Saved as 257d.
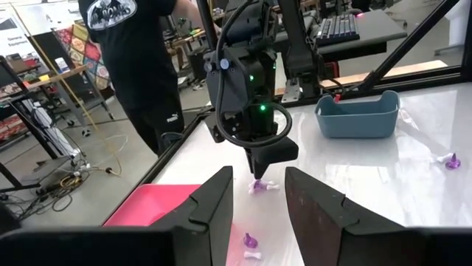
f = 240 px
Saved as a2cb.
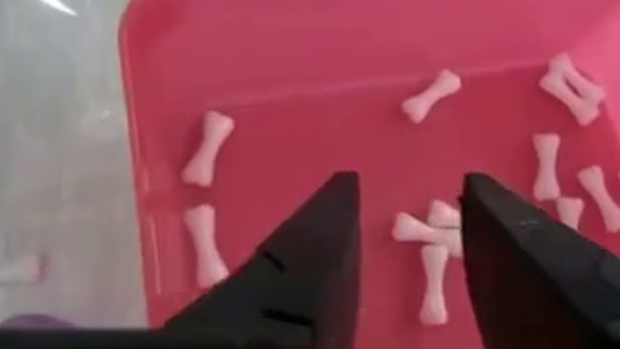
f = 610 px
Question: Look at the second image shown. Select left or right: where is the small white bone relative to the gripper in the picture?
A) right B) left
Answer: A

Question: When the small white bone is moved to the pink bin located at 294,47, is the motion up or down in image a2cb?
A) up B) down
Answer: A

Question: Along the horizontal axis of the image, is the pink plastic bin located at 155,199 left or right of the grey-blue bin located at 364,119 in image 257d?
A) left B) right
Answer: A

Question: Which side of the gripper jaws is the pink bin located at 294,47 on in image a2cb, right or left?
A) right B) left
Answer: B

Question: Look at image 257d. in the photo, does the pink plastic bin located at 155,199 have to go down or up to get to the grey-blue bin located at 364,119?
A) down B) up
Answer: B

